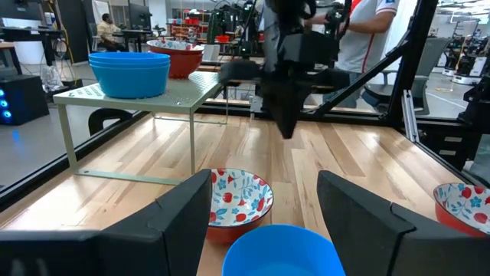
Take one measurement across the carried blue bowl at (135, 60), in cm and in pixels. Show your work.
Actual size: about 11.3 cm
Edge pixels: (89, 58), (169, 58)
Size in the image = 169 - 89 = 80 px
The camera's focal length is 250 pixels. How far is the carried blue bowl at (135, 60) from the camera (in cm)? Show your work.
Distance = focal length * actual size / size in the image = 250 * 11.3 / 80 = 35.3 cm
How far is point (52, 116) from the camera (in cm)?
306.7
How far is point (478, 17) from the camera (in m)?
3.19
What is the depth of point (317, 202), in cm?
38.9
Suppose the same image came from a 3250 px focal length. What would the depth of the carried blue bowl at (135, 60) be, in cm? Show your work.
Distance = focal length * actual size / size in the image = 3250 * 11.3 / 80 = 459.1 cm
